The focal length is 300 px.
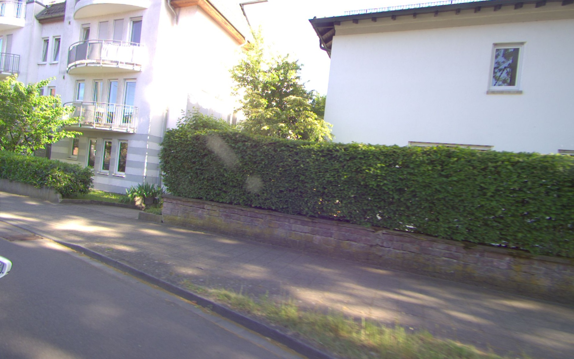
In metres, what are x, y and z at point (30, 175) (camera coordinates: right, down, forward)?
(-8.14, -0.37, 9.29)

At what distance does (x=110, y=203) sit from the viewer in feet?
33.9

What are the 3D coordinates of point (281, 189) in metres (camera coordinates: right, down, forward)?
(-0.13, 0.04, 6.11)

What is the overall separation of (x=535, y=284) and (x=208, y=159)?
6.40m

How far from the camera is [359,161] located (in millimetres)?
5608

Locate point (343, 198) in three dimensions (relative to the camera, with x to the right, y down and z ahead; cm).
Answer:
(106, 21, 571)

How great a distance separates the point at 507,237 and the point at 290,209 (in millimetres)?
3769

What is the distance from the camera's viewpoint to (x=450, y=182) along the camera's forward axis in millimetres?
4971

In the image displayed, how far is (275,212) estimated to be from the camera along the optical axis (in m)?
6.34

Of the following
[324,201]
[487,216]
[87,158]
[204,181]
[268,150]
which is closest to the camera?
[487,216]

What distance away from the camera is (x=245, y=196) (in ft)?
21.4

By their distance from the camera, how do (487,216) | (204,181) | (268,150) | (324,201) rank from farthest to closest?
(204,181) > (268,150) > (324,201) > (487,216)

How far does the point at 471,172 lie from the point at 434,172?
538mm

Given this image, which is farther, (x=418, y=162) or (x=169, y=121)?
(x=169, y=121)

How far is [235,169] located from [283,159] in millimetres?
1159

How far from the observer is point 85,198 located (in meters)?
10.0

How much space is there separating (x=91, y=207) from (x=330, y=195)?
25.8 feet

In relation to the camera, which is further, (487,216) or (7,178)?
(7,178)

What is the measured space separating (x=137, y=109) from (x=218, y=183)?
30.0 feet

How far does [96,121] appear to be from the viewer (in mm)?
13298

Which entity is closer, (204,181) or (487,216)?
(487,216)

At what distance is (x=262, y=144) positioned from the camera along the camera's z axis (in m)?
6.34

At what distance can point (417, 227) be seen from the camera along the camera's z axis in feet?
17.5
